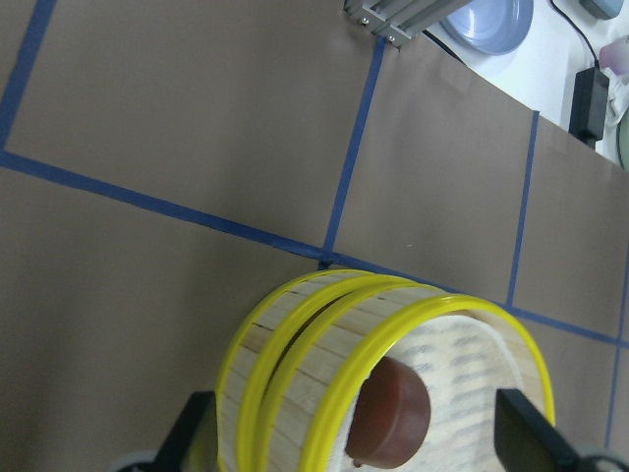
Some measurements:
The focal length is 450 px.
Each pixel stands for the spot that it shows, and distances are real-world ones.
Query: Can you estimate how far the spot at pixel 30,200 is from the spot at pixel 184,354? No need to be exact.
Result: approximately 0.14 metres
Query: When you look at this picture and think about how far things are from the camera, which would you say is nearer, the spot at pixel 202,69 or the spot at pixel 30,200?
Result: the spot at pixel 30,200
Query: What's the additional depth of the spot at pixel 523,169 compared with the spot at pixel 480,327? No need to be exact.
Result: approximately 0.18 metres
